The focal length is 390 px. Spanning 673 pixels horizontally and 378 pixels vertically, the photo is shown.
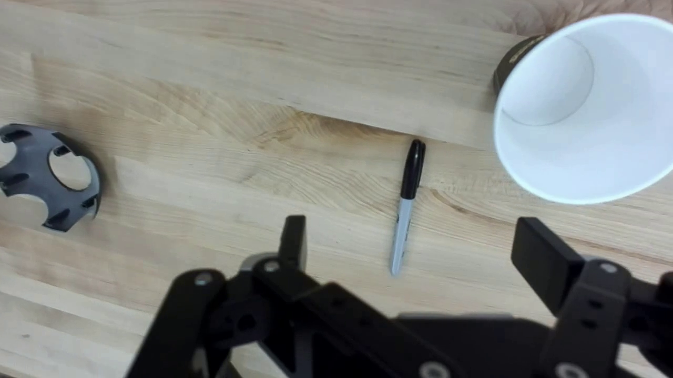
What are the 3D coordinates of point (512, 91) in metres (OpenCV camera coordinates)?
(0.122, -0.069, 0.271)

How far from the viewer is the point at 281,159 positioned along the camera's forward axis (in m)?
0.345

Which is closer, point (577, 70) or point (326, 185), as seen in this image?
point (577, 70)

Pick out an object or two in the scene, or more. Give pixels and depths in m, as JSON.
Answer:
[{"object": "pen", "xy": [408, 208], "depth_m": 0.330}, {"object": "cup", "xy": [584, 116], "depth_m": 0.258}]

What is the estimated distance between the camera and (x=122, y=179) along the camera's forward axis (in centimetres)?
39.6

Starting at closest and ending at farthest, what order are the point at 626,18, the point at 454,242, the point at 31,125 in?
the point at 626,18 < the point at 454,242 < the point at 31,125

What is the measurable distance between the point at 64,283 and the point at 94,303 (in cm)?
4.5

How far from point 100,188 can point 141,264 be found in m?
0.103

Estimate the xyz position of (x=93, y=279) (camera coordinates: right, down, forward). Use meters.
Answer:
(-0.302, 0.110, 0.475)

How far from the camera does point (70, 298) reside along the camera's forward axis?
19.68 inches

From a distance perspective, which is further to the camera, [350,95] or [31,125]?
[31,125]

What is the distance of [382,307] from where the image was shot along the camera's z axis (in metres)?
0.393

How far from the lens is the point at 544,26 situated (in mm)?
259

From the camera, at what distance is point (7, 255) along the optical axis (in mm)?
493

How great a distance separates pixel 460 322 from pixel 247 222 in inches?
12.34

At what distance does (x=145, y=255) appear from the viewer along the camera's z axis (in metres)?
0.436

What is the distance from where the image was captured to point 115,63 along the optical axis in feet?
1.117

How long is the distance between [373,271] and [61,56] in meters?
0.349
